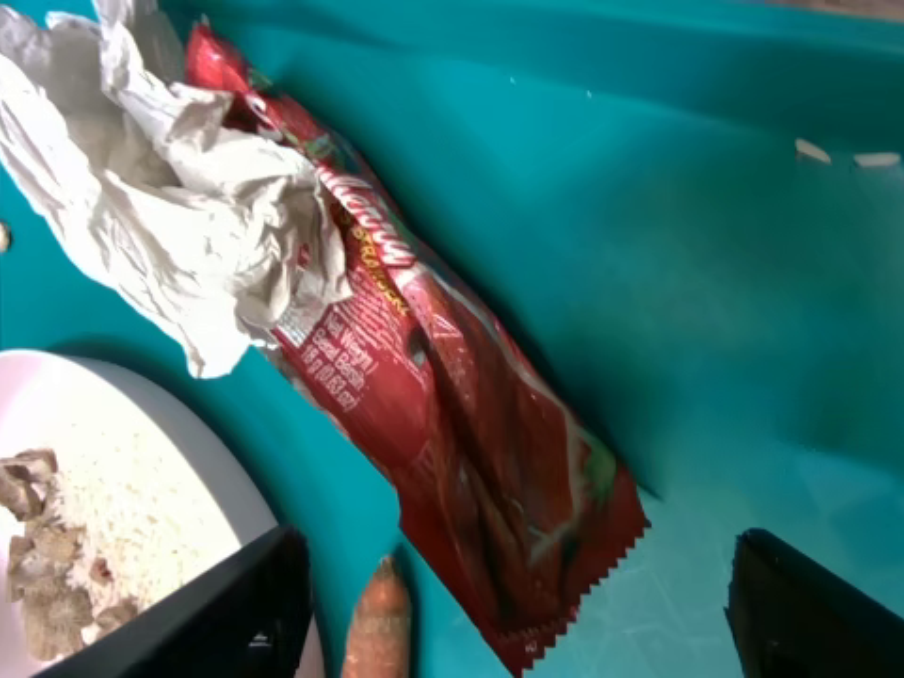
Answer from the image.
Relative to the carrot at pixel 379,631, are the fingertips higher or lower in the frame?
The fingertips are higher in the frame.
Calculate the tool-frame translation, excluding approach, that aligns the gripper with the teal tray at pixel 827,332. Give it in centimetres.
You'd move 5.6 centimetres right and 2.6 centimetres up.
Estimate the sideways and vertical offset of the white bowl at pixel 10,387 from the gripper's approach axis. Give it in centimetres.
It's 17.5 centimetres left and 3.1 centimetres down.
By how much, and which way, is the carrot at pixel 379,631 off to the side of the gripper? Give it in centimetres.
From here, 3.5 centimetres left.
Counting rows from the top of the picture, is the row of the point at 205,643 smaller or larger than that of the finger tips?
The row number is larger for the point at 205,643.
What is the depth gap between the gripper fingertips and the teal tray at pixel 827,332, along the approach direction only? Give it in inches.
1.2 inches along the approach axis.
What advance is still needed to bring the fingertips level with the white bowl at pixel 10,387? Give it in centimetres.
Around 10.9 centimetres to go.
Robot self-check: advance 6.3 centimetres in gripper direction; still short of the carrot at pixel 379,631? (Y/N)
N
